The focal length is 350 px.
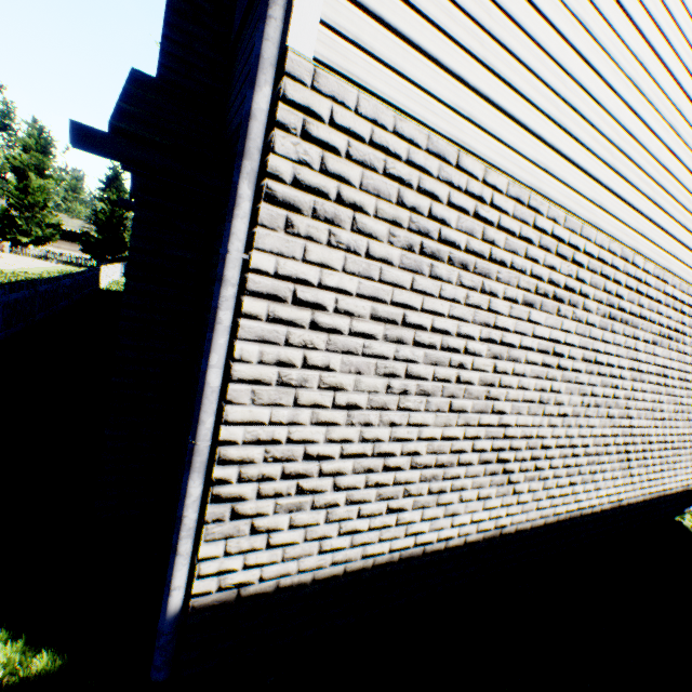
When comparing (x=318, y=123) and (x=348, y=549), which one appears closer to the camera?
(x=318, y=123)

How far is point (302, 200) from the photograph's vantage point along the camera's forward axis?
180 centimetres

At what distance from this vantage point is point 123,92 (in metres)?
2.67

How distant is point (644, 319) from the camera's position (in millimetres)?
3912

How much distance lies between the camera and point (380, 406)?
2.34 metres

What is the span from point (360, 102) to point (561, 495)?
4278 mm

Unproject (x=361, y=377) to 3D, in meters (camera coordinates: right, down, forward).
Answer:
(0.10, 0.20, 2.22)

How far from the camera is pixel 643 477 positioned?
493 centimetres

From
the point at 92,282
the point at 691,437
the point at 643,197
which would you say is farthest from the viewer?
the point at 92,282

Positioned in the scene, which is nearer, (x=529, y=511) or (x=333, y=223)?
(x=333, y=223)

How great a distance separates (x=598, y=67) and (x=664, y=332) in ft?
10.5

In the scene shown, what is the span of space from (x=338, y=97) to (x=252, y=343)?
1.34 metres

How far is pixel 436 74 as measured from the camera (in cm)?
201

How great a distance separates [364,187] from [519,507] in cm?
338

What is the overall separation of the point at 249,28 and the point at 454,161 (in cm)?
203

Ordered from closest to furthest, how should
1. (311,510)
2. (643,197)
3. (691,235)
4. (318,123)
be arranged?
(318,123)
(311,510)
(643,197)
(691,235)

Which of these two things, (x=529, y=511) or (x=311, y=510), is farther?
(x=529, y=511)

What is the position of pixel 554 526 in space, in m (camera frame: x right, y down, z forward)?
(2.36, 2.04, 3.93)

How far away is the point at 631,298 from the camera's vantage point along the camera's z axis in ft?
12.0

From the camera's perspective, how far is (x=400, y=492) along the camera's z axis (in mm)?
2615

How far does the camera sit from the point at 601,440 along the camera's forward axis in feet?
13.3

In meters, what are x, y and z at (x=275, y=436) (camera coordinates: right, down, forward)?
(-0.41, 0.53, 2.01)

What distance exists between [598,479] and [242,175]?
198 inches
